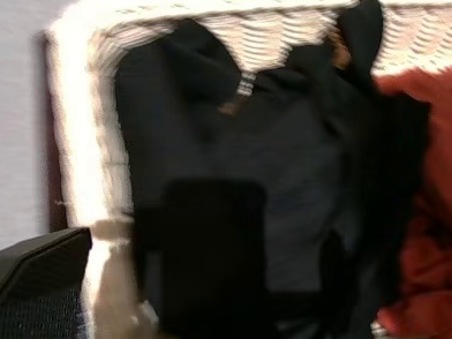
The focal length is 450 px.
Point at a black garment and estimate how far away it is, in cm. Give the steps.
Pixel: (273, 195)
Edge pixels: (135, 257), (405, 225)
Apparent size = √((405 − 135)² + (257 − 225)²) = 272 px
Physical size ≈ 16.0 cm
Distance = focal length × physical size ÷ apparent size = 450 × 16.0 ÷ 272 = 26.5 cm
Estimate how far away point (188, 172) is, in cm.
24.2
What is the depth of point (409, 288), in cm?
27.4
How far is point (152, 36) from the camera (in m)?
0.259
